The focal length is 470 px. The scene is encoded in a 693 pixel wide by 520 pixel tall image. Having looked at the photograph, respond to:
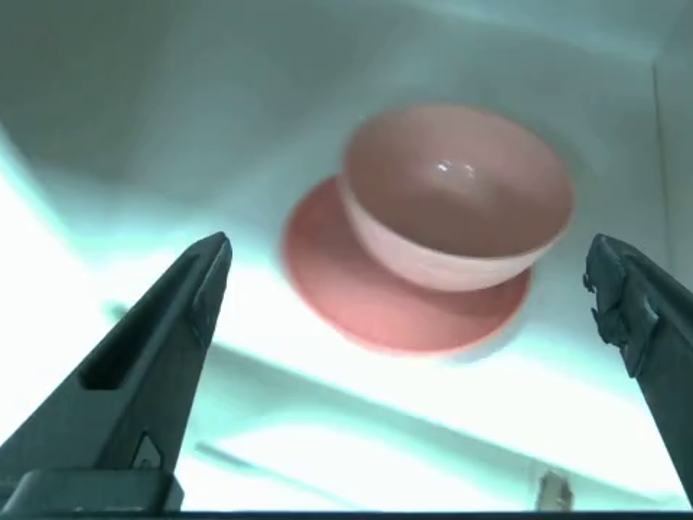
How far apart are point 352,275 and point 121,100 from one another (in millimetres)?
264

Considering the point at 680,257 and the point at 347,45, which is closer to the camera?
the point at 680,257

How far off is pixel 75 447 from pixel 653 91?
0.530 meters

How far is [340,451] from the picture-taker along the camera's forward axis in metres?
0.497

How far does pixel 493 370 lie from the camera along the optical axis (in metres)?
0.267

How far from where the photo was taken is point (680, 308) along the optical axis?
9.0cm

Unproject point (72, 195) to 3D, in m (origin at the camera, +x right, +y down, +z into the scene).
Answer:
(-0.194, -0.045, 0.343)

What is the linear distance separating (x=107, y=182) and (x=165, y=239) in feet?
0.239

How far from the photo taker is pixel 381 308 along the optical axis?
28.2 cm

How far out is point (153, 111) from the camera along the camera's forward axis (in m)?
0.399

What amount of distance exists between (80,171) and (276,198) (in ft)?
0.483

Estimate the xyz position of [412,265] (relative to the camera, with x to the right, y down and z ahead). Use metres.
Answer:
(0.037, 0.003, 0.261)

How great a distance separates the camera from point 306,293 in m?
0.288

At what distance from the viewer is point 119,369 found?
8.3 centimetres

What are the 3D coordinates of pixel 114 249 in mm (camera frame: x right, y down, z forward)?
(-154, -7, 319)

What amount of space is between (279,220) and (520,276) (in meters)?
0.168

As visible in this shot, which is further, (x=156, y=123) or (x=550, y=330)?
(x=156, y=123)

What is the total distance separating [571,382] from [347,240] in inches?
6.40

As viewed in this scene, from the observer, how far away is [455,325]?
27.5 centimetres

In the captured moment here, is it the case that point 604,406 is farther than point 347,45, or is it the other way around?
point 347,45

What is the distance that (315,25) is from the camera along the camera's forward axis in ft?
1.593
